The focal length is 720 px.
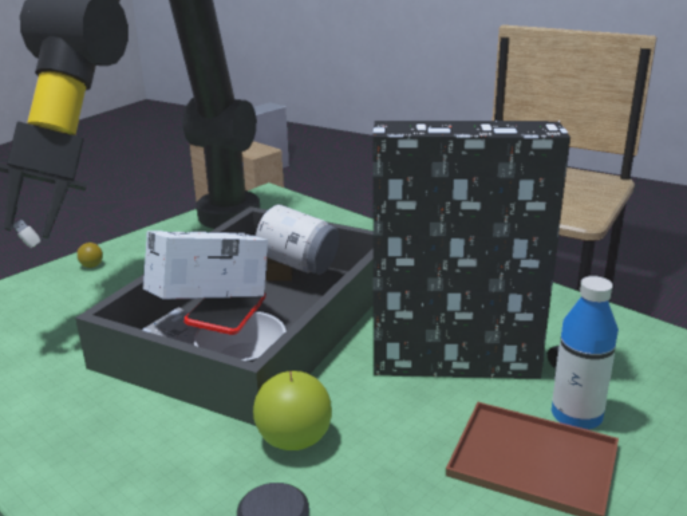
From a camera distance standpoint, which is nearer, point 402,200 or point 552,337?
point 402,200

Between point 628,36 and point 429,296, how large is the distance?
137.1 centimetres

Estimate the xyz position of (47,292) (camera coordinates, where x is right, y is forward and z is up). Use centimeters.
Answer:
(-44.4, 109.2, -5.2)

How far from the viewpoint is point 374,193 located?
0.781 metres

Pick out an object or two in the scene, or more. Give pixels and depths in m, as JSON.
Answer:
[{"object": "phone", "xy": [224, 312], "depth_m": 0.911}, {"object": "tray", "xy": [536, 460], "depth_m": 0.750}, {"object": "bottle", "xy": [585, 357], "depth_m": 0.754}, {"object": "box", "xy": [204, 264], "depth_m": 0.891}]

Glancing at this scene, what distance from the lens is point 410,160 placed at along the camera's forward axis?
761 millimetres

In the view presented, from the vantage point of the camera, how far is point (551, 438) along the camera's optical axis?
0.778 meters

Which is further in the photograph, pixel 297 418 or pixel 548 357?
pixel 548 357

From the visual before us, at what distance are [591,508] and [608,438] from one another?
0.102 m

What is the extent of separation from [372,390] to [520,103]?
145.2 cm

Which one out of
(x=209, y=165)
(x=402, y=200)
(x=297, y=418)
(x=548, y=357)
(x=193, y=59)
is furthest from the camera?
(x=209, y=165)

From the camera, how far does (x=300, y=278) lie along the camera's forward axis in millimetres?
1112

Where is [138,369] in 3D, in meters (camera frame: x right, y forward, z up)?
(-0.243, 0.866, -0.132)

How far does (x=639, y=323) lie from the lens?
3.228 ft

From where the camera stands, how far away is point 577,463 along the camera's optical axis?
0.745 m

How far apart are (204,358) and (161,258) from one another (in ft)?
0.479

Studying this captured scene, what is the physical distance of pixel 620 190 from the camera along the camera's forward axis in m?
1.944

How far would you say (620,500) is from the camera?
70.2 centimetres
